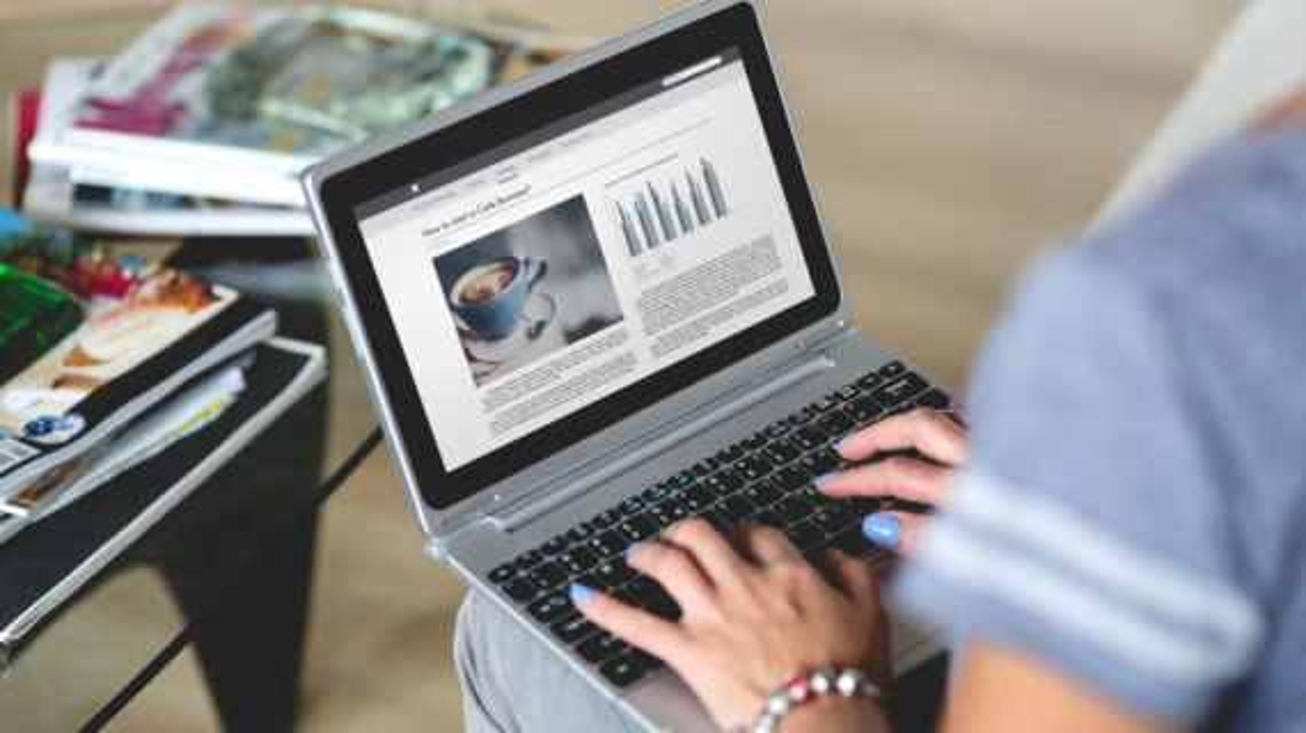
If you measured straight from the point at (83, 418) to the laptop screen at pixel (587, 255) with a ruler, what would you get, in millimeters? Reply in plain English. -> distance from the point at (83, 418) to the laptop screen at pixel (587, 255) is roughly 290 millimeters
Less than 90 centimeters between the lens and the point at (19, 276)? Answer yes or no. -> no
